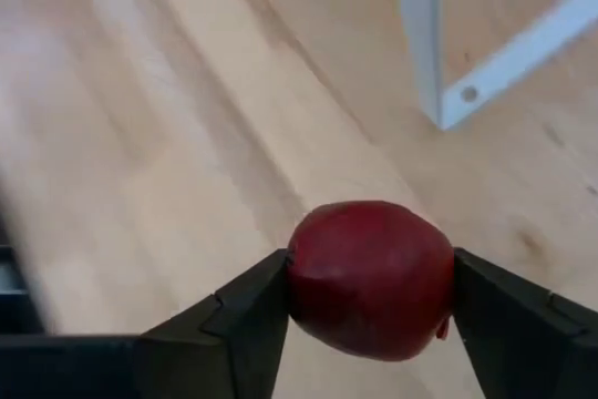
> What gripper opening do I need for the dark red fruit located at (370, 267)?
Approximately 43 millimeters.
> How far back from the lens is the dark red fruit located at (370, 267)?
Estimated at 89 millimeters.
